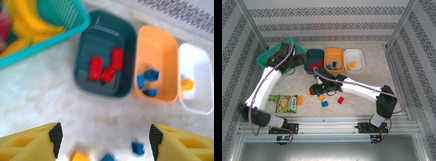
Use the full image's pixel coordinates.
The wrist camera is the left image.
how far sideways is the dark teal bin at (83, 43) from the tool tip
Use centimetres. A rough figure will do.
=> left: 7 cm
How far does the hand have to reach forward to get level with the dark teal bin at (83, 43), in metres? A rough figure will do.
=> about 0.34 m
